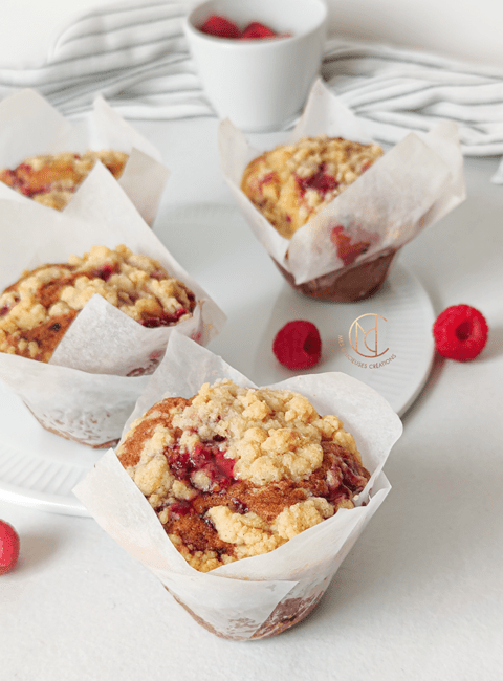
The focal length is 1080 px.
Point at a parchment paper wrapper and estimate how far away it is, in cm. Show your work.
Position in the image: (268, 573)
Endpoints: (149, 567), (394, 413)
Apparent span = √((394 − 149)² + (567 − 413)²) = 289 px
Physical span ≈ 9.1 cm
Depth = focal length × physical span ÷ apparent span = 1080 × 9.1 ÷ 289 = 34.0 cm
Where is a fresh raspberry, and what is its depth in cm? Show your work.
Position in the image: (460, 332)
Endpoints: (457, 360), (464, 305)
Apparent span = √((464 − 457)² + (360 − 305)²) = 55 px
Physical span ≈ 2.4 cm
Depth = focal length × physical span ÷ apparent span = 1080 × 2.4 ÷ 55 = 47.1 cm
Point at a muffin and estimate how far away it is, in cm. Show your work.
Position in the image: (240, 470)
Endpoints: (125, 468), (366, 470)
Apparent span = √((366 − 125)² + (470 − 468)²) = 241 px
Physical span ≈ 7.8 cm
Depth = focal length × physical span ÷ apparent span = 1080 × 7.8 ÷ 241 = 35.0 cm
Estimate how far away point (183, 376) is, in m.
0.402
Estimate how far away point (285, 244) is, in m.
0.485
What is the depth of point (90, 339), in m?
0.410
